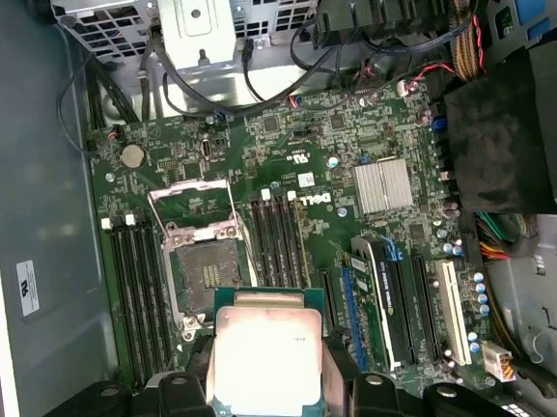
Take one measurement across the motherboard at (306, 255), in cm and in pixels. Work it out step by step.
True size ≈ 30.7 cm
Endpoints: (108, 284), (458, 233)
Size in the image = √((458 - 108)² + (284 - 233)²) = 354 px
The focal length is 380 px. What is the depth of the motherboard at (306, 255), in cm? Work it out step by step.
Distance from the camera = focal length · true size / size in the image = 380 · 30.7 / 354 = 33.0 cm
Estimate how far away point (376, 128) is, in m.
0.336
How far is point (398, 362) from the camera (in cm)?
26.1
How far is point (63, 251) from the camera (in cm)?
27.0
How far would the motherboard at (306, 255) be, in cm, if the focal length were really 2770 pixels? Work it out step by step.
Distance from the camera = focal length · true size / size in the image = 2770 · 30.7 / 354 = 240.2 cm
